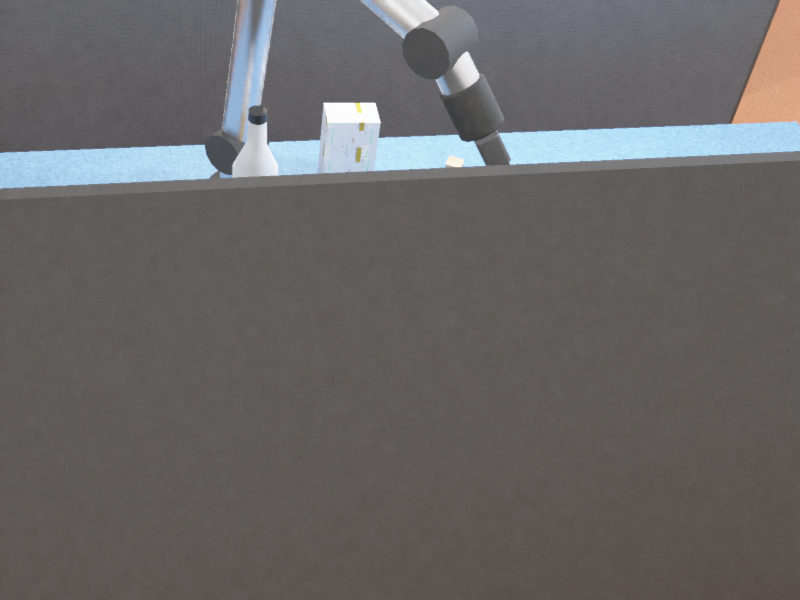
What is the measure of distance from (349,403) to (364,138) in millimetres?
642

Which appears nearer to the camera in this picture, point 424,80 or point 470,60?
point 470,60

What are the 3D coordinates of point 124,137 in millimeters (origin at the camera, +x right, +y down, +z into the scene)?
(-601, -355, 2455)

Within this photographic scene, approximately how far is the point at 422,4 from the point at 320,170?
59.2 centimetres

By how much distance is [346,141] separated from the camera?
2.08m

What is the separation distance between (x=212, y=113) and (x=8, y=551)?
1123 mm

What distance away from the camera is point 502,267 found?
1.50 meters

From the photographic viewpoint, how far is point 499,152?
165.7cm

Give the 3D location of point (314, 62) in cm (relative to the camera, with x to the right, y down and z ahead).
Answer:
(-18.5, -51.4, 243.3)

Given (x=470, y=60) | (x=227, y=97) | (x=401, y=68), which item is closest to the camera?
(x=470, y=60)

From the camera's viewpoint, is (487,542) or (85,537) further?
(487,542)

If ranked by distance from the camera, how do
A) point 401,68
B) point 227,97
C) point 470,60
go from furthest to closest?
point 401,68 → point 227,97 → point 470,60

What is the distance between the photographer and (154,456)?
1.60 meters

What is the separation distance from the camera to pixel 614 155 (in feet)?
7.74

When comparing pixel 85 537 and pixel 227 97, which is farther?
pixel 227 97

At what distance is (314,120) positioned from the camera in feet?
8.33

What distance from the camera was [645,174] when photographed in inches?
56.50

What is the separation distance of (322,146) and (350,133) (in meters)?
0.08

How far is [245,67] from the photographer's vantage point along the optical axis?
1868 mm

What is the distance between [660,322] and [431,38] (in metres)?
0.53

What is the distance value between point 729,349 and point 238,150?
0.89 metres

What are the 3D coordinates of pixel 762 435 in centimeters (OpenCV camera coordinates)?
(62.6, 23.4, 194.1)

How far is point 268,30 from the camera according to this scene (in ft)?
6.01
